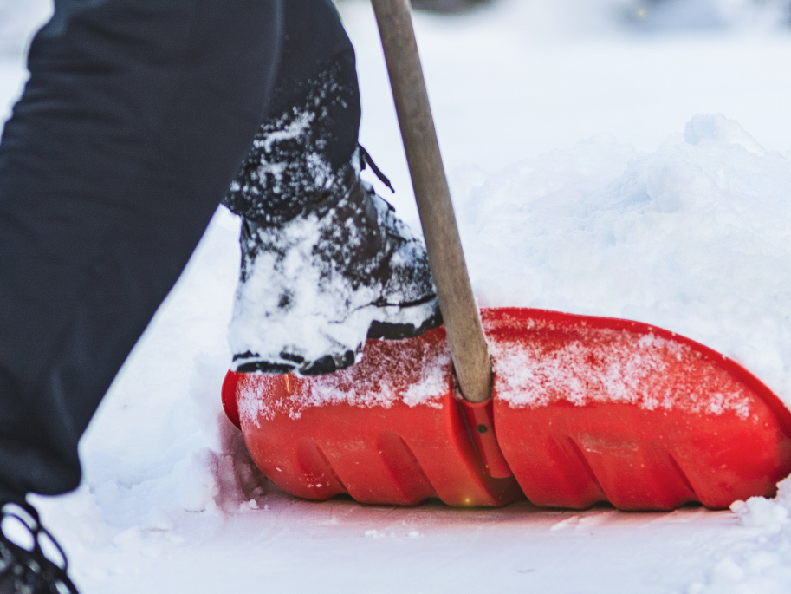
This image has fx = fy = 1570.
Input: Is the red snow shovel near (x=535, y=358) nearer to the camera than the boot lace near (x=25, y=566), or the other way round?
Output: The boot lace
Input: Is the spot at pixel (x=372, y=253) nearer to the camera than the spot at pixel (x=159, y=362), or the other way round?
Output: The spot at pixel (x=372, y=253)
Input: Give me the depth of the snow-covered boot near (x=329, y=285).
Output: 1.40 m
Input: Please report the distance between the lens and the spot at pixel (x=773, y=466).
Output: 1.40 m
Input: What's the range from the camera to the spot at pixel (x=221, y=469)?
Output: 1.57 m
